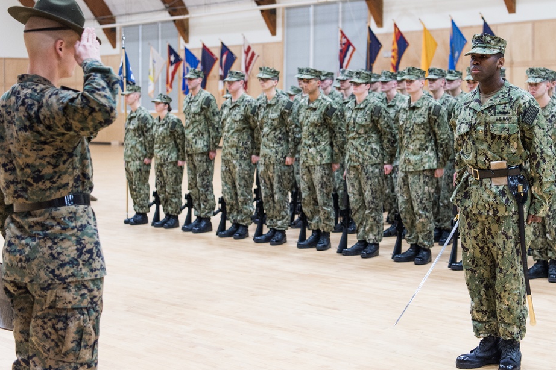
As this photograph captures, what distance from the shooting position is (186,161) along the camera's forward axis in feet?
26.3

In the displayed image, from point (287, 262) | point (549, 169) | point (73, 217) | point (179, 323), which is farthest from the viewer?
point (287, 262)

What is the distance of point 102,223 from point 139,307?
4.01m

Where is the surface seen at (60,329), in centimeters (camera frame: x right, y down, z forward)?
(-66, 44, 226)

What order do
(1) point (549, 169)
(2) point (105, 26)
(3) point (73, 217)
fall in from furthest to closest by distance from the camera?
(2) point (105, 26), (1) point (549, 169), (3) point (73, 217)

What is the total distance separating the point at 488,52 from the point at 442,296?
2.11 metres

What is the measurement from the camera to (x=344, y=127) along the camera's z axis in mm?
6662

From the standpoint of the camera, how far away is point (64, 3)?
2.27 metres

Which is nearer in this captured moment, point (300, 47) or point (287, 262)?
point (287, 262)

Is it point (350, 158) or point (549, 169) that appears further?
point (350, 158)

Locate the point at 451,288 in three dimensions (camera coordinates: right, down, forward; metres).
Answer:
(1.23, 0.74, 5.28)

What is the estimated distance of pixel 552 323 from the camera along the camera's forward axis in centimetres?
435

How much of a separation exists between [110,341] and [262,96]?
3.75m

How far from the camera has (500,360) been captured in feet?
11.5

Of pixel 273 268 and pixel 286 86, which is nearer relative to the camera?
pixel 273 268

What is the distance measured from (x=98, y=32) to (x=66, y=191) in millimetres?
20442

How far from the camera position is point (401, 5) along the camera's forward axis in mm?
14488

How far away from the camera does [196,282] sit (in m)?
5.54

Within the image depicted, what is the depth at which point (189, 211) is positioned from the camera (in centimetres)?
813

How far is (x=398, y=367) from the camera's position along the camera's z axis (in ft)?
11.8

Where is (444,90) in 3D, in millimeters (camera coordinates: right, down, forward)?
(1715, -971, 7640)

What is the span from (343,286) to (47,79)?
3.47 metres

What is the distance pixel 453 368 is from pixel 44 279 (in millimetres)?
2151
